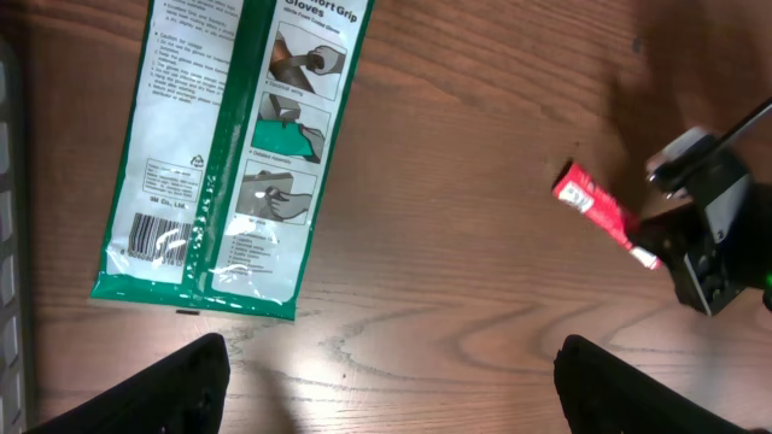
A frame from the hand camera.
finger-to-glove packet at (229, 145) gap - 21.8 centimetres
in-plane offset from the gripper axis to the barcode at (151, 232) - left 16.0 centimetres; down 5.2 centimetres
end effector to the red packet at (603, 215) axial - 27.6 centimetres
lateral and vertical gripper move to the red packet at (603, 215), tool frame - right 21.1 centimetres; down 9.4 centimetres
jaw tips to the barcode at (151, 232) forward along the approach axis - 16.1 centimetres
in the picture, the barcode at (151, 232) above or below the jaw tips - above
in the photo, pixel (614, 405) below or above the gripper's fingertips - below
